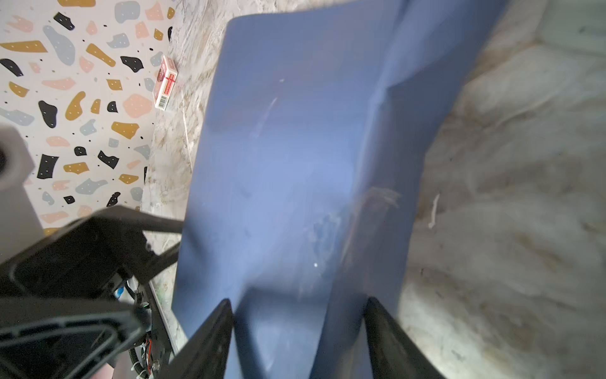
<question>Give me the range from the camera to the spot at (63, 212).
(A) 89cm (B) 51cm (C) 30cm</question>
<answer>B</answer>
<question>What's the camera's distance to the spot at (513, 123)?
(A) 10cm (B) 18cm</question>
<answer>A</answer>
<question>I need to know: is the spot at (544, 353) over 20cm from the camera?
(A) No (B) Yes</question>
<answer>A</answer>
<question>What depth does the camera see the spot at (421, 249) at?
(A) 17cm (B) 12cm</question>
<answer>B</answer>
